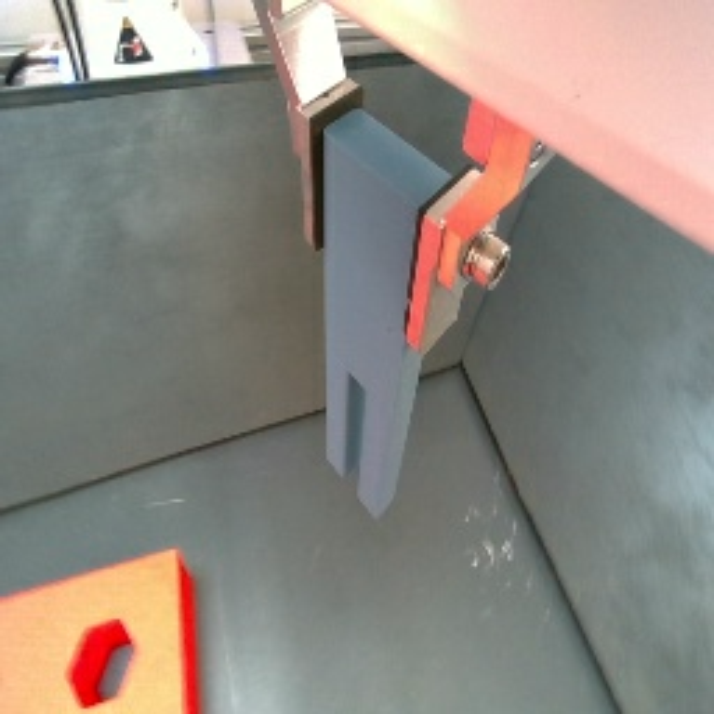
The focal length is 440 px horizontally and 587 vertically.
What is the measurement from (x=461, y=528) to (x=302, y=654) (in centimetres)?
14.5

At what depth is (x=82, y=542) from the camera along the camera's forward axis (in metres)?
0.324

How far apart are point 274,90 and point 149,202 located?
115 mm

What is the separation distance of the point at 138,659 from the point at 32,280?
0.208 m

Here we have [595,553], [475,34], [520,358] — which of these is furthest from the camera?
[520,358]

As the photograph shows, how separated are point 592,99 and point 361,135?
0.074 m

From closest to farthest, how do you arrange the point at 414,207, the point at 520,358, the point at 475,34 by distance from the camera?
the point at 475,34 → the point at 414,207 → the point at 520,358

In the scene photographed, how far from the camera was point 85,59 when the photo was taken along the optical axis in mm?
408

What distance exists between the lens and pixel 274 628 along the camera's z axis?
0.311 m

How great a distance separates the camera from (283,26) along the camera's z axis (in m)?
0.117

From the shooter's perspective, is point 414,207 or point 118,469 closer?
point 414,207

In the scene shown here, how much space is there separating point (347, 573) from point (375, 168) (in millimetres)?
267

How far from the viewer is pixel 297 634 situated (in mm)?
311

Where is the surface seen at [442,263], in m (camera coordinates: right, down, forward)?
(0.026, -0.020, 0.122)

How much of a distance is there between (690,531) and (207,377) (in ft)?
1.182

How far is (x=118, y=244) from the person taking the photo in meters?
0.320

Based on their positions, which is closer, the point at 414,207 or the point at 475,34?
the point at 475,34

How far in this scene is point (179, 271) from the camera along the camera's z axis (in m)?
0.335

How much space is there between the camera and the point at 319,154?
0.134 m

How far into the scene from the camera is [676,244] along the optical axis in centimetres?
32.2

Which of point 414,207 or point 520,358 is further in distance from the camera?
point 520,358

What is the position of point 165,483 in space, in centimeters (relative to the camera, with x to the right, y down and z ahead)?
(-14.7, 7.5, 35.1)

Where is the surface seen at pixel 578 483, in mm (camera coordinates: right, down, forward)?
(181, 73, 341)
